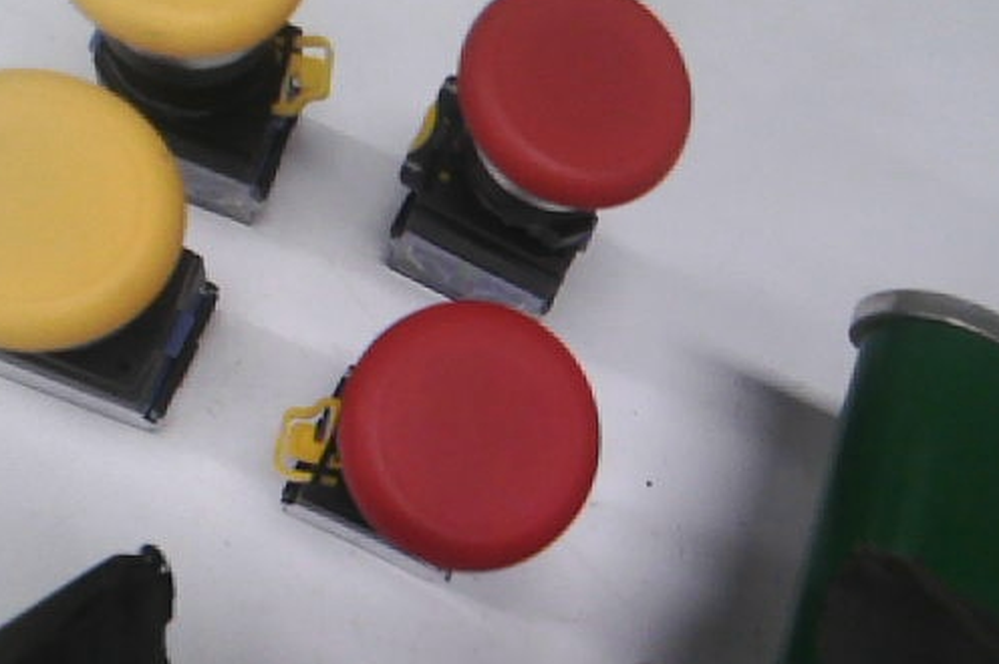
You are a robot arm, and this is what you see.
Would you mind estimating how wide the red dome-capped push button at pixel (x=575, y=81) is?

4cm.

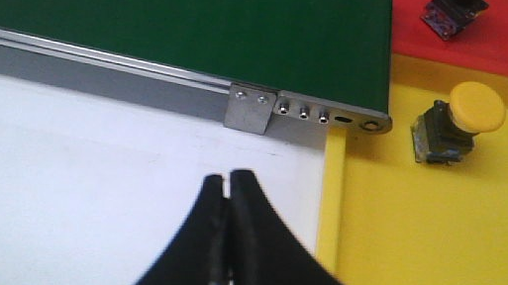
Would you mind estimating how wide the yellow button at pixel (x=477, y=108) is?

4cm.

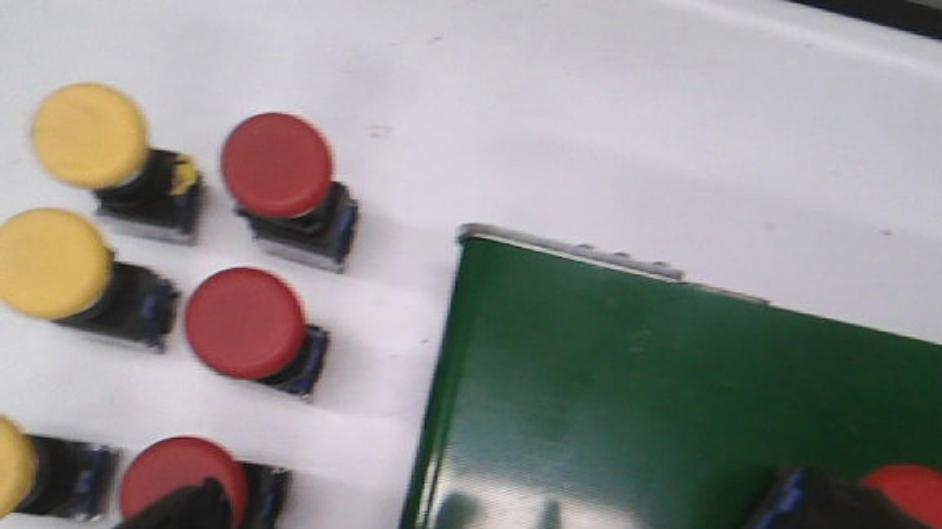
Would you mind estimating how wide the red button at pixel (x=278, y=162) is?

4cm.

